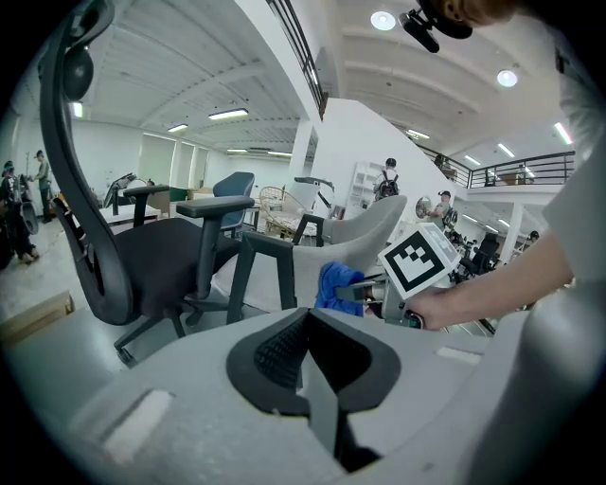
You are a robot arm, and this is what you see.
The offset in depth of the spot at [322, 216] relative to the spot at [203, 293] is 2.169 meters.
The grey chair near [340, 247] has a depth from the camera of 0.266 meters.
Relative to the spot at [411, 277], the spot at [261, 293] is further back by 0.237 meters.
From the viewpoint of this photo, the blue cloth near [328, 285] is 0.256 meters away.
The distance from the grey chair near [340, 247] to the blue cloth near [328, 285] is 0.075 meters.
